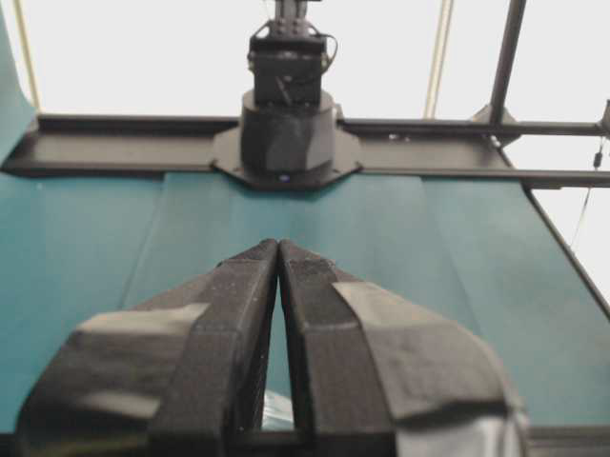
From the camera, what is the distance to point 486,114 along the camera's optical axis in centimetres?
93.1

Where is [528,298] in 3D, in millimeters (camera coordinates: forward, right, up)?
(602, 233, -73)

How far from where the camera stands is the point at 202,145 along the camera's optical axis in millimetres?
902

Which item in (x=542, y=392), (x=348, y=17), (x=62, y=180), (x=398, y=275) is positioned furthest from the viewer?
(x=348, y=17)

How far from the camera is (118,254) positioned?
0.658 meters

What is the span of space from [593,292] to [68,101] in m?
1.128

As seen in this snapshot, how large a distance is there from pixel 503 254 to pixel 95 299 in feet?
1.422

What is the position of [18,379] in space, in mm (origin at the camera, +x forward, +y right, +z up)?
(511, -233, -131)

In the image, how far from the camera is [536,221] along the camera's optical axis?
0.727 m

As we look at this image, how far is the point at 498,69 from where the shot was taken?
886 millimetres

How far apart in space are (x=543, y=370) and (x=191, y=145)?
58.5 cm

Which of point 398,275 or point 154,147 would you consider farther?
point 154,147

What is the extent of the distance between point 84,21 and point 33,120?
1.208 feet

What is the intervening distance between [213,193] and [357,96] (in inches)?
24.88

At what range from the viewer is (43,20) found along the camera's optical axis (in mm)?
1236

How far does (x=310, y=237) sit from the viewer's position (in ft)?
2.255

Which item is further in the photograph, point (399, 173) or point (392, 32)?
point (392, 32)

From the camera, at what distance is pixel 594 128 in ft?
3.023

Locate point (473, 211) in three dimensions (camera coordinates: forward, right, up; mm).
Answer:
(748, 221, 16)

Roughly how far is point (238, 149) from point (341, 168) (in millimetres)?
152

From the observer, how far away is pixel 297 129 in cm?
76.4

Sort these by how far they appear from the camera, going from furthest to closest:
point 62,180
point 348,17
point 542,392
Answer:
point 348,17
point 62,180
point 542,392
